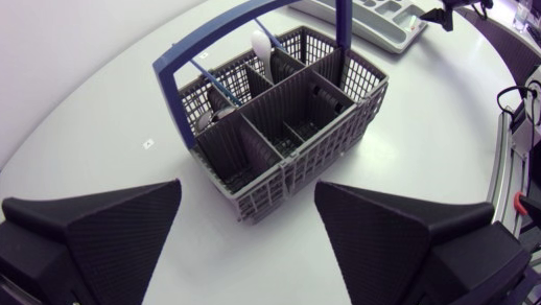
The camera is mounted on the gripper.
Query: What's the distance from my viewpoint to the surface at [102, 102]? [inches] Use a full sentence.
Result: From the lens, the surface at [102, 102] is about 16.9 in away.
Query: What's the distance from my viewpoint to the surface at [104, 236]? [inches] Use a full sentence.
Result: From the lens, the surface at [104, 236] is about 2.0 in away.
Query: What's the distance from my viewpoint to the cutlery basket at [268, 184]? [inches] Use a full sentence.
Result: From the lens, the cutlery basket at [268, 184] is about 8.4 in away.
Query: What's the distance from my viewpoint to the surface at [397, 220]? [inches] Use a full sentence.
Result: From the lens, the surface at [397, 220] is about 2.2 in away.
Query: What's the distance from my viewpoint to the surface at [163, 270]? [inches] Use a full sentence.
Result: From the lens, the surface at [163, 270] is about 10.2 in away.
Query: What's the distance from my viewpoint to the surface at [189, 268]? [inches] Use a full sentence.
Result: From the lens, the surface at [189, 268] is about 10.3 in away.
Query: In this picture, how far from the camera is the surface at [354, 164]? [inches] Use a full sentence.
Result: Measured from the camera, the surface at [354, 164] is 12.5 in away.
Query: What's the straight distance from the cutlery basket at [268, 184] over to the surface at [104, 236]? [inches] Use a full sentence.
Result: The Euclidean distance from the cutlery basket at [268, 184] to the surface at [104, 236] measures 6.7 in.
